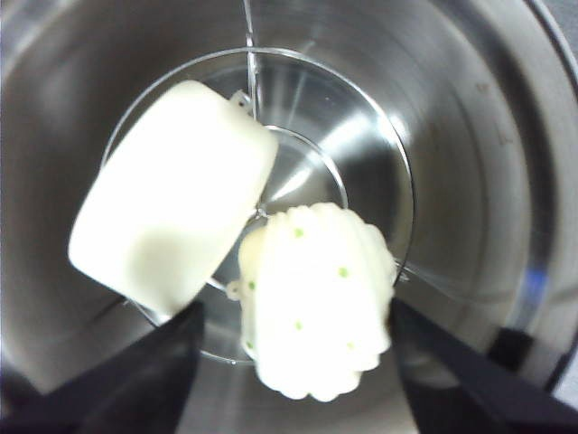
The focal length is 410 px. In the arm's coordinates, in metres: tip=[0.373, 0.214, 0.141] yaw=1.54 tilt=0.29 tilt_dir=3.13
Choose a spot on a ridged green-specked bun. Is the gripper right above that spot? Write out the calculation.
Ridged green-specked bun: at (316, 297)
Where the gripper would land: (299, 313)
Error right in the picture ≈ 0.004 m
Error up in the picture ≈ 0.009 m
Picture right, in the arm's axes = (cos(yaw), sin(yaw)) = (cos(1.54), sin(1.54)) = (0.031, 1.000)
Picture up, in the arm's axes = (-sin(yaw), cos(yaw)) = (-1.000, 0.031)
Move = error right · picture right + error up · picture up = 0.004 · (0.031, 1.000) + 0.009 · (-1.000, 0.031) = (-0.009, 0.004) m
New position = tip + move = (0.373, 0.214) + (-0.009, 0.004) = (0.364, 0.218) m
Distance to move = √((-0.009)² + 0.004²) = 0.010 m
Lined up (within 0.02 m)? 0.010 < 0.02, so yes
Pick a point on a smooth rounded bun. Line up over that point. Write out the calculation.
Smooth rounded bun: at (172, 226)
Where the gripper would land: (299, 313)
Error right in the picture ≈ -0.033 m
Error up in the picture ≈ 0.028 m
Picture right, in the arm's axes = (cos(yaw), sin(yaw)) = (cos(1.54), sin(1.54)) = (0.031, 1.000)
Picture up, in the arm's axes = (-sin(yaw), cos(yaw)) = (-1.000, 0.031)
Move = error right · picture right + error up · picture up = -0.033 · (0.031, 1.000) + 0.028 · (-1.000, 0.031) = (-0.029, -0.032) m
New position = tip + move = (0.373, 0.214) + (-0.029, -0.032) = (0.344, 0.182) m
Distance to move = √((-0.029)² + (-0.032)²) = 0.043 m
Lined up to begin with (within 0.02 m)? 0.043 ≥ 0.02, so no
